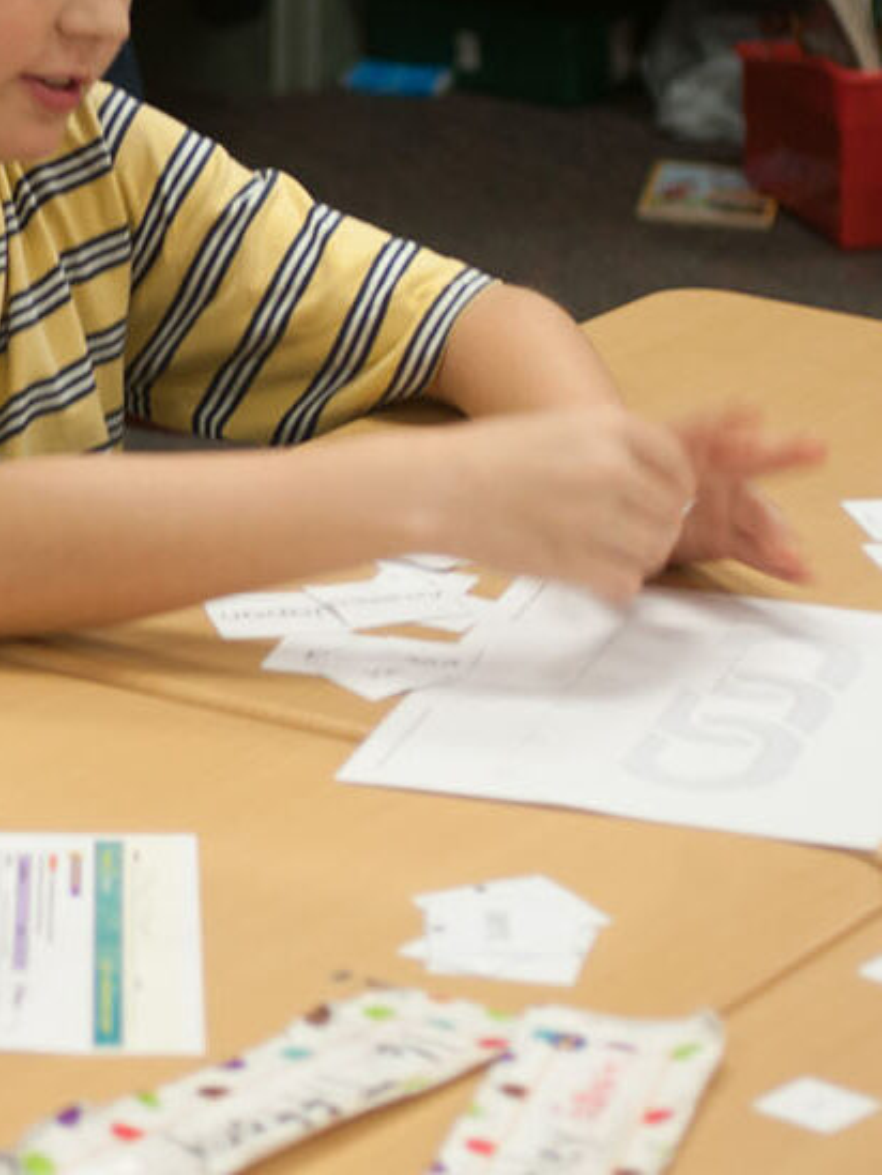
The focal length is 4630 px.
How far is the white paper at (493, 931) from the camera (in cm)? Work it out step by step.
Edges: (414, 903), (609, 925)
Actual size ≈ 6.3 cm
Apparent size = √((609 - 414)² + (925 - 903)²) = 196 px
Distance from the camera = focal length · actual size / apparent size = 4630 · 6.3 / 196 = 148.8 cm
